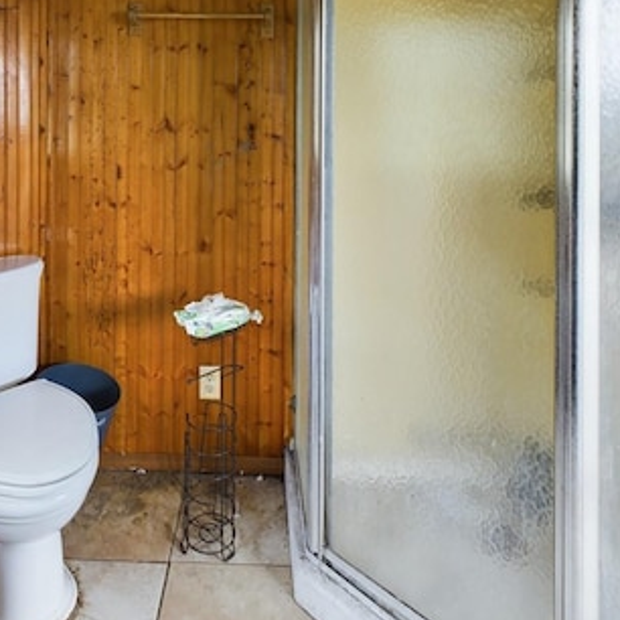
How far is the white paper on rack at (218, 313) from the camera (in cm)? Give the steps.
Edge pixels: (182, 330), (260, 309)
Physical size ~ 24.5 cm
Apparent size = sqrt((260 - 182)**2 + (330 - 309)**2) = 81 px
Focal length ~ 590 px
Depth = focal length * physical size / apparent size = 590 * 24.5 / 81 = 178.5 cm
